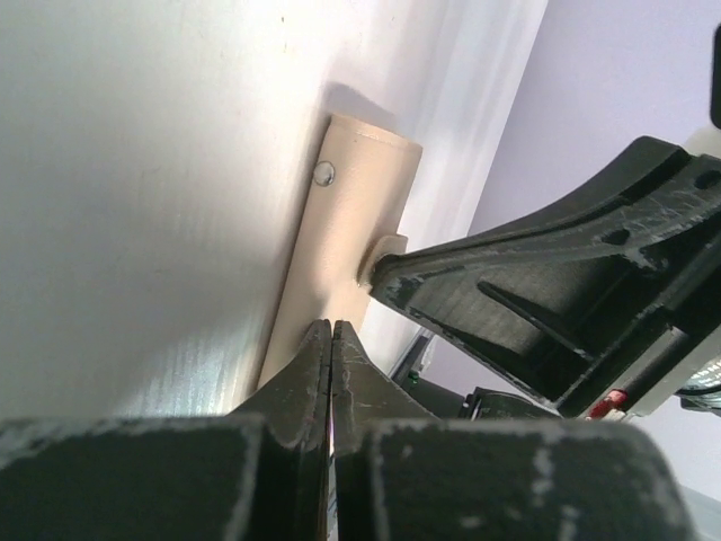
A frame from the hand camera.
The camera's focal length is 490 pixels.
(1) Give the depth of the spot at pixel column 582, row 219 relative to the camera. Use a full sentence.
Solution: Seen from the camera, the spot at pixel column 582, row 219 lies at a depth of 181 millimetres.
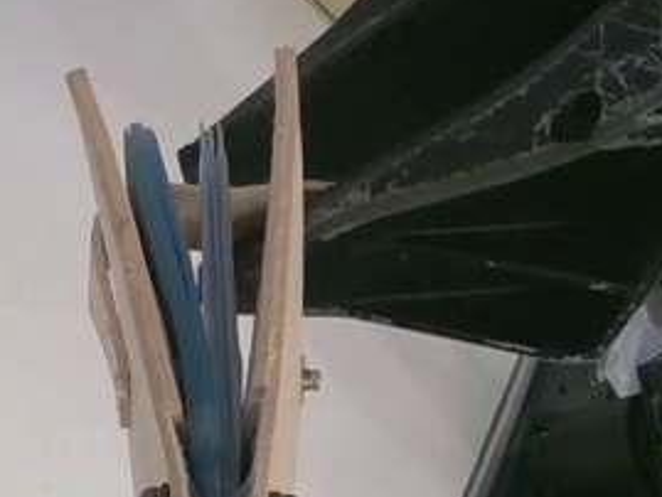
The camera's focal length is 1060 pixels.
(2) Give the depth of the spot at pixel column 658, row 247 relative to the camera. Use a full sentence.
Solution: Seen from the camera, the spot at pixel column 658, row 247 lies at a depth of 195 millimetres.
